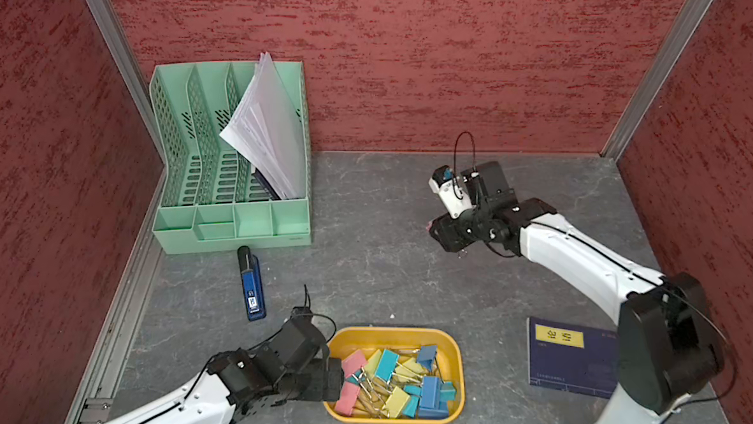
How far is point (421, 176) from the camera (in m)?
1.192
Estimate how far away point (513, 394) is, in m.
0.852
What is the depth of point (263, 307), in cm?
95.3
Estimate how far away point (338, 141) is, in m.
1.245
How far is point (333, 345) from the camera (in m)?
0.845
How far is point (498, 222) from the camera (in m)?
0.671
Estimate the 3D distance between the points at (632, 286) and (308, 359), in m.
0.436
